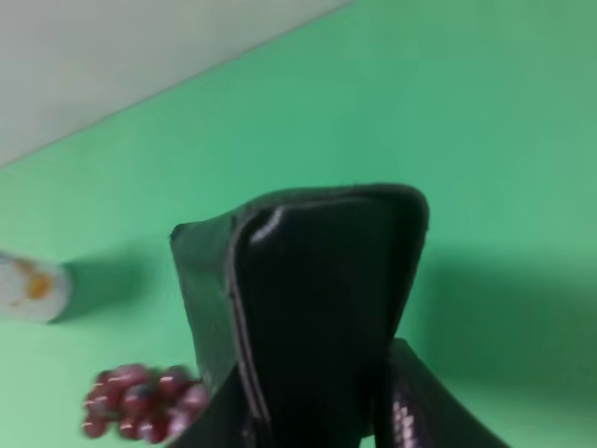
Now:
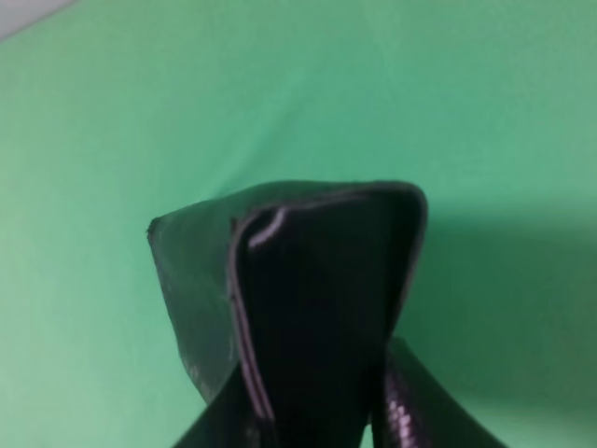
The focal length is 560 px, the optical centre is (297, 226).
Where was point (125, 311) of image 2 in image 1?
hidden
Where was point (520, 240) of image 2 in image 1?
out of view
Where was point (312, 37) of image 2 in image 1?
[470, 53]
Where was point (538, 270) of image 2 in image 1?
out of view
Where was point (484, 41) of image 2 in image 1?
out of view
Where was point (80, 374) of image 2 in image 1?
hidden
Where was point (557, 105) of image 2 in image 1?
out of view
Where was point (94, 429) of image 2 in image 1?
hidden
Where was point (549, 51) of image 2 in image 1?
out of view
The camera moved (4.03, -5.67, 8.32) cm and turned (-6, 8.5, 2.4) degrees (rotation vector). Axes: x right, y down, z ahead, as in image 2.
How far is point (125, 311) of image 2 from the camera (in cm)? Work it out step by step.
Match in image 1: hidden, so can't triangulate
Estimated depth ~ 26.1 cm
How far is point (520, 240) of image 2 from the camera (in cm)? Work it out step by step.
Match in image 1: out of view, so can't triangulate
Estimated depth ~ 20.2 cm
